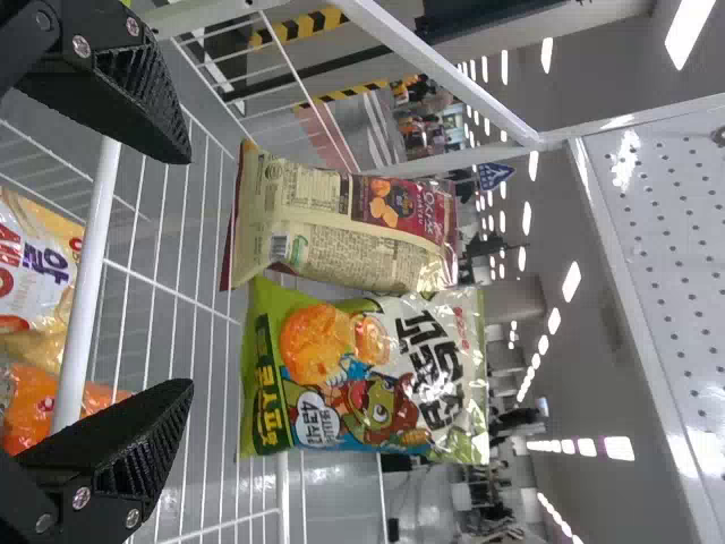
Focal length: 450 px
Q: Who is nearer to the camera, point (28, 375) or point (561, 143)?
A: Point (28, 375)
Q: Who's closer to the camera, point (309, 244) or point (418, 19)?
A: Point (309, 244)
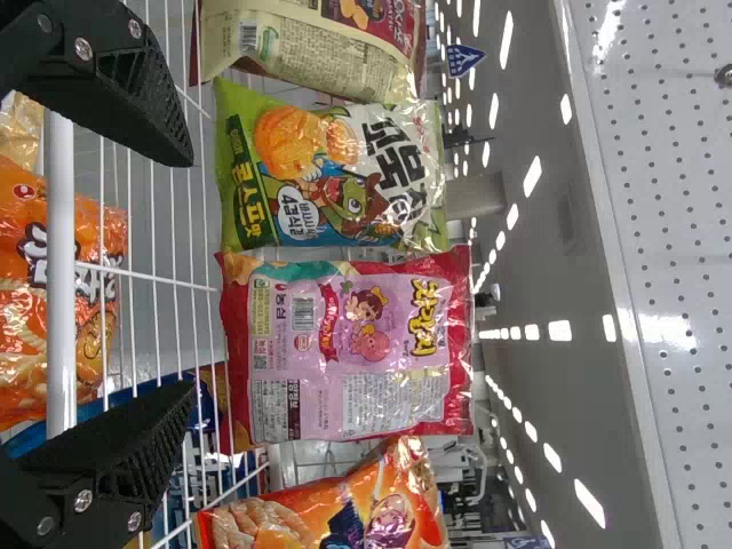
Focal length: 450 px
Q: Who is nearer to the camera, point (384, 319) or point (62, 85)?
A: Point (62, 85)
